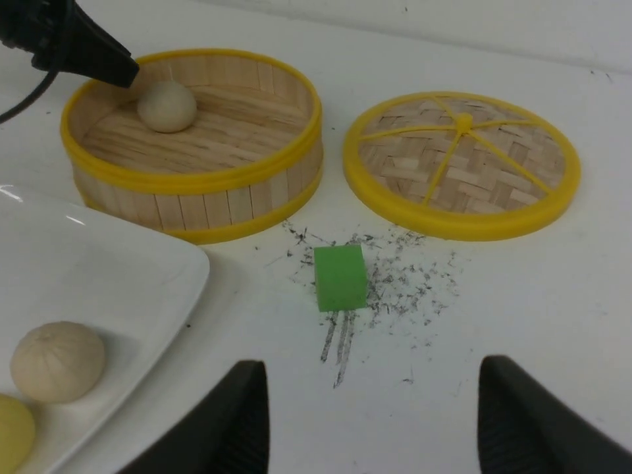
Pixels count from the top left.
Give your best guess for how wide the green cube located at (339, 261) is.
0.036 meters

Checking: how far is the white plate located at (29, 262) from my camera right now?
0.464 meters

Need the farther of the green cube located at (339, 261) and the woven lid located at (462, 166) from the camera.
the woven lid

